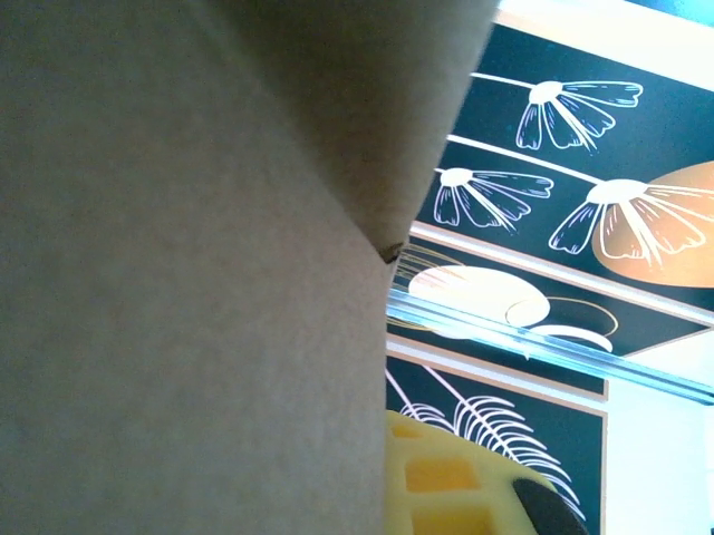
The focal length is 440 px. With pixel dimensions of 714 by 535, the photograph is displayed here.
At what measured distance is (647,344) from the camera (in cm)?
78.7

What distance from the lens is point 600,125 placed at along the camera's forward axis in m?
0.403

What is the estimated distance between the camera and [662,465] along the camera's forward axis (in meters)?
0.829

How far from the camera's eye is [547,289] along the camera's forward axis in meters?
0.698

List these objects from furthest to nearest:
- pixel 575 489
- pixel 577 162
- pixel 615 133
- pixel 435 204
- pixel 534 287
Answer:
pixel 575 489
pixel 534 287
pixel 435 204
pixel 577 162
pixel 615 133

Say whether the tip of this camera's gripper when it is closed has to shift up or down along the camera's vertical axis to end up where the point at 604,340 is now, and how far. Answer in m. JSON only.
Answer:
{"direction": "down", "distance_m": 0.097}

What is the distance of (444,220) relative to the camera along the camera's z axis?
1.980 feet

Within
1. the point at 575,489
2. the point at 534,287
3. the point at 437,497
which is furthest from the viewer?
the point at 575,489

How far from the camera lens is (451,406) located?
820 mm

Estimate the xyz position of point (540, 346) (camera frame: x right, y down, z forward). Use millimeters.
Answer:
(365, 149, 863)

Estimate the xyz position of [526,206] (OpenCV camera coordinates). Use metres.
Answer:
(0.207, -0.077, 0.533)

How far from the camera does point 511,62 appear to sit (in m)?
0.370

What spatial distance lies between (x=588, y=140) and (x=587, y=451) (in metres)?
0.644

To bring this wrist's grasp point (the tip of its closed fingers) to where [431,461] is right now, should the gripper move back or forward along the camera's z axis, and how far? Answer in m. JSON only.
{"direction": "back", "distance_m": 0.022}

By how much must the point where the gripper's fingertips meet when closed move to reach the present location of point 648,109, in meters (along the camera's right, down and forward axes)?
(0.252, -0.172, 0.282)

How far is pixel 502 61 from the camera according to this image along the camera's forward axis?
37.1cm

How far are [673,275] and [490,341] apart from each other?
0.351 meters

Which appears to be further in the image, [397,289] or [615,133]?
[397,289]

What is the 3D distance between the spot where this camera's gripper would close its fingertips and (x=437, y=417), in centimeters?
76.9

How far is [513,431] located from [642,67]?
0.661 m

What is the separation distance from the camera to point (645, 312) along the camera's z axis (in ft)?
2.255

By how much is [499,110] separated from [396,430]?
402mm

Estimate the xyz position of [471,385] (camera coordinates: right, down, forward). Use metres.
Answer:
(0.222, 0.219, 0.838)

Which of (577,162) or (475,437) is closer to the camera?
(577,162)

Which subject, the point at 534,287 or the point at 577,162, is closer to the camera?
the point at 577,162

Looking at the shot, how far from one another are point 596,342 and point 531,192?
475mm
